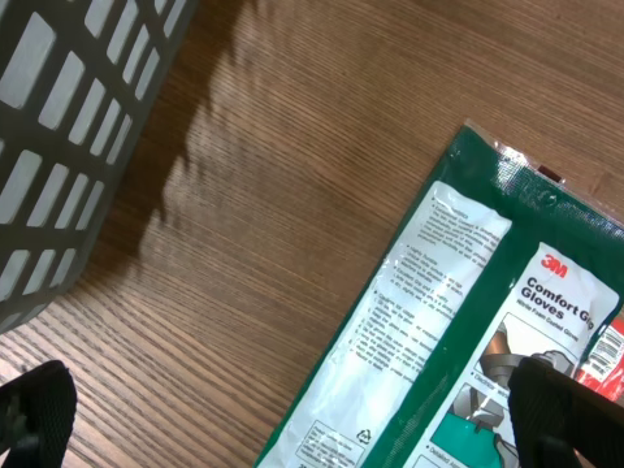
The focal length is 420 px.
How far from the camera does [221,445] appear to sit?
0.251 metres

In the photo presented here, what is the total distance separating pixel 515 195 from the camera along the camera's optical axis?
263mm

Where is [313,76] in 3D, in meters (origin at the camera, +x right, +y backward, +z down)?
(0.001, -0.269, -0.101)

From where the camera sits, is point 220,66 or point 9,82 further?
point 220,66

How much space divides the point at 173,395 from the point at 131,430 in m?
0.033

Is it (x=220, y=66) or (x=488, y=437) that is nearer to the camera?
(x=488, y=437)

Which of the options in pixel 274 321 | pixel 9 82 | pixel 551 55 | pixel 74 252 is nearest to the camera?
pixel 9 82

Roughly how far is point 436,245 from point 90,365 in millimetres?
222

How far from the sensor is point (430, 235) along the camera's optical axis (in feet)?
0.836

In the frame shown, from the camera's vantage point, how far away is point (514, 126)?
0.273 meters

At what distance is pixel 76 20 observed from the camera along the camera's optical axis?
13.5cm

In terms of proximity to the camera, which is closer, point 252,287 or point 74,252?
point 74,252

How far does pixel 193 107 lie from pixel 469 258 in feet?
0.634

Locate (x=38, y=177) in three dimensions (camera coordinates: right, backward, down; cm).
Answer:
(-10.1, -15.1, -2.1)

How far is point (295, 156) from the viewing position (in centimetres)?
26.5

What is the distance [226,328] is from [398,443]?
0.389 feet

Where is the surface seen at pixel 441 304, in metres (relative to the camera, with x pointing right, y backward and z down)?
(0.075, -0.248, 0.041)

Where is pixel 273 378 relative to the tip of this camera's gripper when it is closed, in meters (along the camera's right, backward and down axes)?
(-0.019, -0.160, 0.054)

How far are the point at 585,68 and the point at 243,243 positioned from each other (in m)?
0.248

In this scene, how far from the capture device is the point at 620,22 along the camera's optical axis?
0.281 meters

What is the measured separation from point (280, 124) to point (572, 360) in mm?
223

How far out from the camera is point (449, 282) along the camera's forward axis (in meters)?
0.249

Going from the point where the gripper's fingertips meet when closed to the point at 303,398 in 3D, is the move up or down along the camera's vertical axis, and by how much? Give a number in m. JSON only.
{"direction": "down", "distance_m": 0.060}

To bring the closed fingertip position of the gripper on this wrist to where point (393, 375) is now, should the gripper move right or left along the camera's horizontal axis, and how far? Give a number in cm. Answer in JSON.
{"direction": "right", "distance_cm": 5.1}

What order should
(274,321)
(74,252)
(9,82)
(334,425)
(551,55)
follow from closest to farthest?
(9,82) < (74,252) < (334,425) < (274,321) < (551,55)

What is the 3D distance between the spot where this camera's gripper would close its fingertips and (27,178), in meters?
0.121

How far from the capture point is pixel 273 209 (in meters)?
0.262
